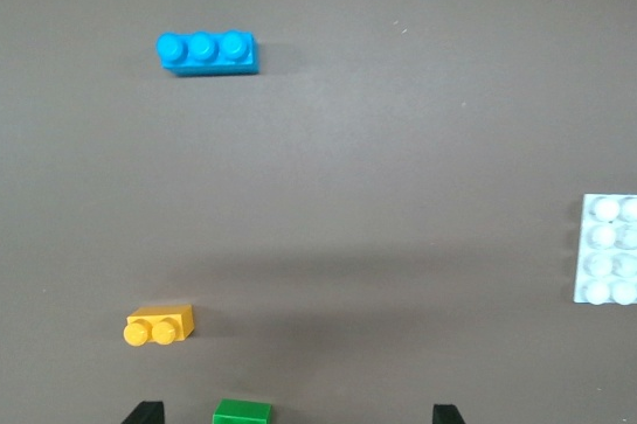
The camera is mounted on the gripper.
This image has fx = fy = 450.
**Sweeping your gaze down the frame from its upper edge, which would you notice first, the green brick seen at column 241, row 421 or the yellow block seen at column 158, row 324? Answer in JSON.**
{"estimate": "the yellow block"}

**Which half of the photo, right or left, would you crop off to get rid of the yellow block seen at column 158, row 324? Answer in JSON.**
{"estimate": "left"}

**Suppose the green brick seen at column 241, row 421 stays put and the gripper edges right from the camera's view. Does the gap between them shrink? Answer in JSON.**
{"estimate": "no"}

